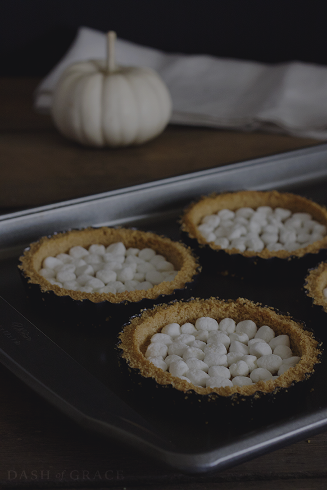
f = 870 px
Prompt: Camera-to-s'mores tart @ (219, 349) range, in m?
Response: 0.465 metres

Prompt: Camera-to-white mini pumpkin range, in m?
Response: 0.769 metres

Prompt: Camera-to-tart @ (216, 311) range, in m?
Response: 0.495 metres

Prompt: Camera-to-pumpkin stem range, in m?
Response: 0.784 metres

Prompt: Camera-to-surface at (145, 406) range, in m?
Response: 0.438 metres

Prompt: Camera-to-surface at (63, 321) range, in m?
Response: 0.508 metres

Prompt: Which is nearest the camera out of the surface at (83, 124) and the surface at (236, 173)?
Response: the surface at (236, 173)

